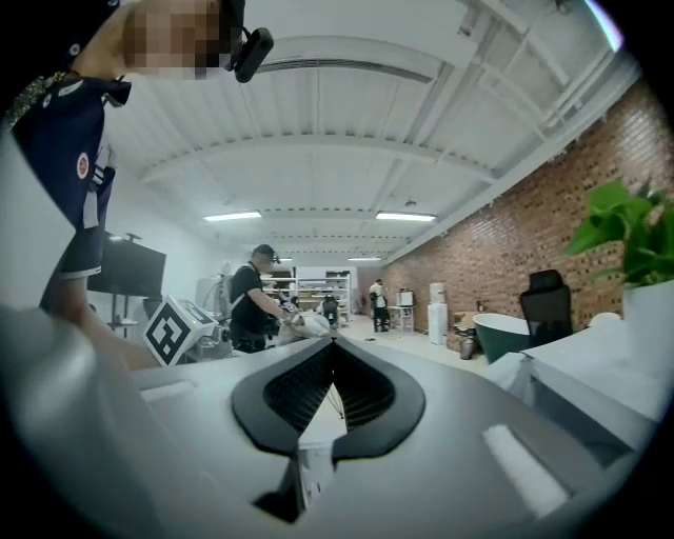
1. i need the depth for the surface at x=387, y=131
roughly 150.5 centimetres
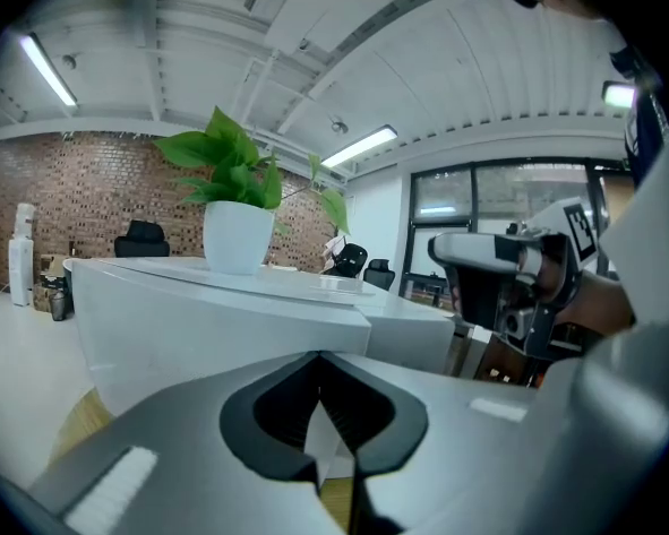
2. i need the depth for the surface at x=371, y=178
roughly 292.8 centimetres
